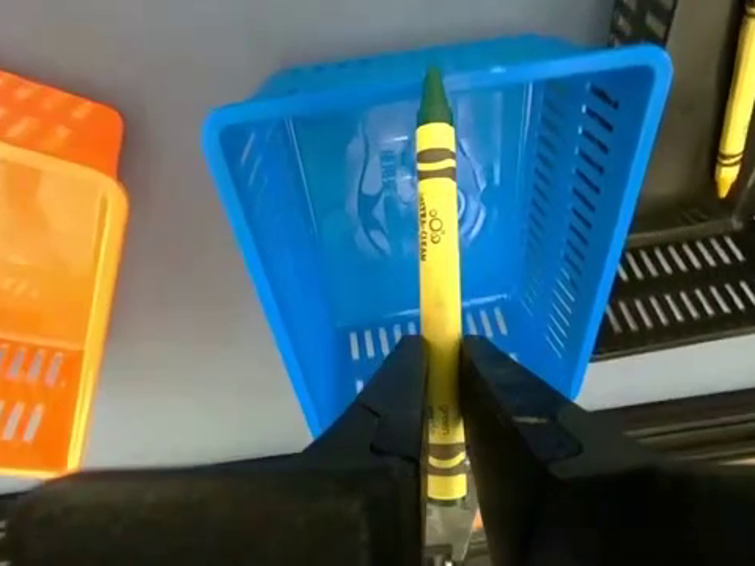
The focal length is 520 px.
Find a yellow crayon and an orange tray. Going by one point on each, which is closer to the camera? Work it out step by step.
Yellow crayon: at (434, 132), depth ≈ 10.8 cm
Orange tray: at (8, 195), depth ≈ 17.9 cm
Compare the depths: 10.8 < 17.9
Closer to the camera: yellow crayon
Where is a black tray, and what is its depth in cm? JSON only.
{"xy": [749, 264], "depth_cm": 22.9}
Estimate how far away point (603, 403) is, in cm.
33.3
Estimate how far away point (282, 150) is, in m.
0.173
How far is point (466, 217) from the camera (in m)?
0.214
